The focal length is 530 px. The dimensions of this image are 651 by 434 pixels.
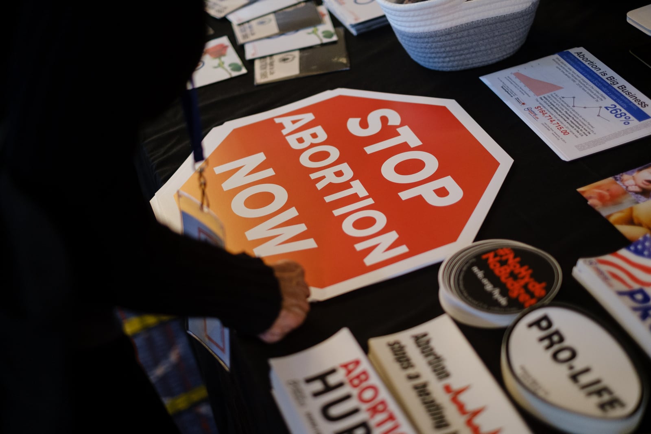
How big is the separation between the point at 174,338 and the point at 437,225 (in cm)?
87

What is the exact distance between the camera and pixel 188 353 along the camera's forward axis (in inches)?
54.7

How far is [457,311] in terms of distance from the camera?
0.67 metres

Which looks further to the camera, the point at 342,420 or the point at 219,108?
the point at 219,108

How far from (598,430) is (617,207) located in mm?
388

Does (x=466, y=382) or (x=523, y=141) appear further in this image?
(x=523, y=141)

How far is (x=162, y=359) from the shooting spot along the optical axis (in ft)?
4.54

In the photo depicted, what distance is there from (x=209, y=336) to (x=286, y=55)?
2.29ft

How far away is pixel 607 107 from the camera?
37.2 inches

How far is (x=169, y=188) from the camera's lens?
36.4 inches

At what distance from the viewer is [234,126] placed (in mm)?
1038

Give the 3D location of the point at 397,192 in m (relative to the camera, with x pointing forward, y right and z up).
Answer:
(0.86, 0.12, 0.04)

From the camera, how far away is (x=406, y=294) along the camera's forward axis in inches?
28.6

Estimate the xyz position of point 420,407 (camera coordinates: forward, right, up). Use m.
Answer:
(0.57, 0.10, -0.21)

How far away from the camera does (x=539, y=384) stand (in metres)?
0.55

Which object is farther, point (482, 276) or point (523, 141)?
point (523, 141)

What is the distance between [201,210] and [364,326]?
0.88 feet

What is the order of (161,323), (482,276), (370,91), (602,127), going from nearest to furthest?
(482,276)
(602,127)
(370,91)
(161,323)

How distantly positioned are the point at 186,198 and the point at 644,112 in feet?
2.61

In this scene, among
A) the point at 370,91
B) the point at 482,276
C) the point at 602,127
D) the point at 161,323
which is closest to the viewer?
the point at 482,276

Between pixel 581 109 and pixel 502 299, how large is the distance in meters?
0.48

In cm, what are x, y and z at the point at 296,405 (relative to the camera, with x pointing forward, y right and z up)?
(58, -3, -21)

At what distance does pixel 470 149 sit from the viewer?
92 centimetres
